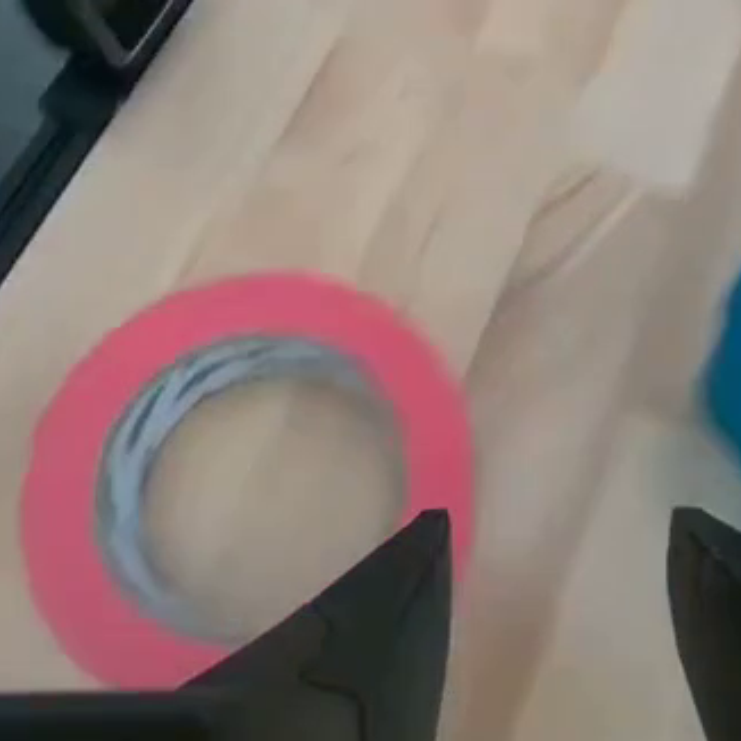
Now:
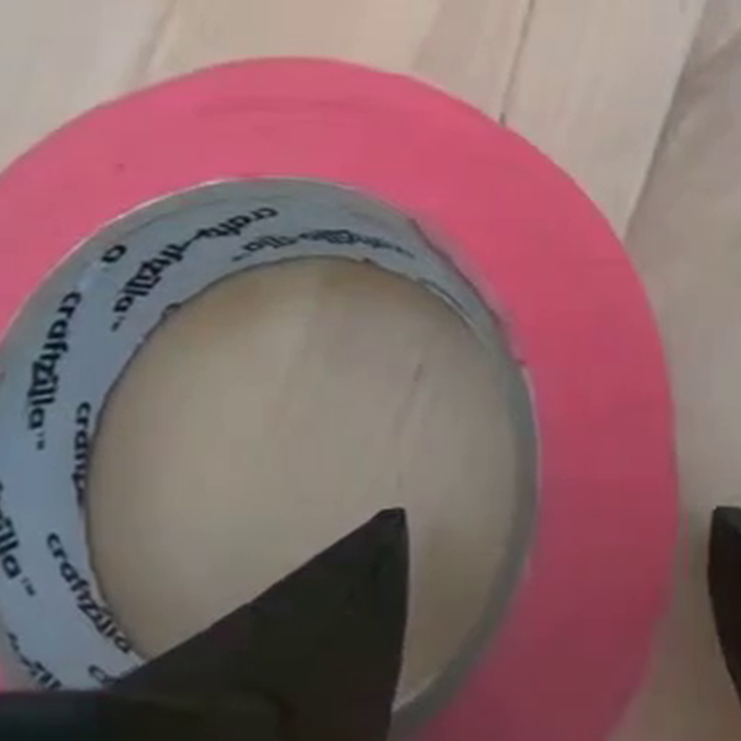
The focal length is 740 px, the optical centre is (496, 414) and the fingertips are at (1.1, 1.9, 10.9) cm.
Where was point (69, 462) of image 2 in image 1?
[138, 479]
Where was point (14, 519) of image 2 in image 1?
[115, 507]
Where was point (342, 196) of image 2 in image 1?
[315, 345]
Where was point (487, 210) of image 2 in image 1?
[391, 359]
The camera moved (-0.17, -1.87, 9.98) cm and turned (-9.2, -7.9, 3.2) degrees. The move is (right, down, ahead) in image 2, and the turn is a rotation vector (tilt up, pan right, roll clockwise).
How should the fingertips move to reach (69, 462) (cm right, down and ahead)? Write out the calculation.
Same point in image 1: (138, 479)
Lens distortion: small
With the camera's turn undone = (138, 479) rotated by (9.2, 7.9, -3.2) degrees = (258, 376)
Disparity in x = 258 - 69 = 189 px
Pixels from centre = 258 - 496 = -238 px
Depth = (focal length * move right - pixels from centre * move ahead) / disparity = (740 * (-0.17) - (-238) * 9.98) / 189 = (-125.8 - (-2375.24)) / 189 = 2249.44 / 189 = 11.9 cm
Right of the camera = (x - centre x) * depth / focal length = (69 - 496) * 11.9 / 740 = -6.9 cm
Down from the camera = (y - centre y) * depth / focal length = (462 - 414) * 11.9 / 740 = 0.8 cm
Offset = (right, down, depth) - fingertips = (-6.9, 0.8, 11.9) - (1.1, 1.9, 10.9) = (-8.0, -1.1, 1.0) cm
Would closing now pinch that exact spot? no
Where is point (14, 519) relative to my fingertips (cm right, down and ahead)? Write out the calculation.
Same point in image 1: (115, 507)
Lens distortion: small
With the camera's turn undone = (115, 507) rotated by (9.2, 7.9, -3.2) degrees = (241, 403)
Disparity in x = 241 - 14 = 227 px
Pixels from centre = 241 - 496 = -255 px
Depth = (focal length * move right - pixels from centre * move ahead) / disparity = (740 * (-0.17) - (-255) * 9.98) / 227 = (-125.8 - (-2544.9)) / 227 = 2419.1 / 227 = 10.7 cm
Right of the camera = (x - centre x) * depth / focal length = (14 - 496) * 10.7 / 740 = -7.0 cm
Down from the camera = (y - centre y) * depth / focal length = (519 - 414) * 10.7 / 740 = 1.5 cm
Offset = (right, down, depth) - fingertips = (-7.0, 1.5, 10.7) - (1.1, 1.9, 10.9) = (-8.1, -0.4, -0.2) cm
Would closing now pinch that exact spot? no
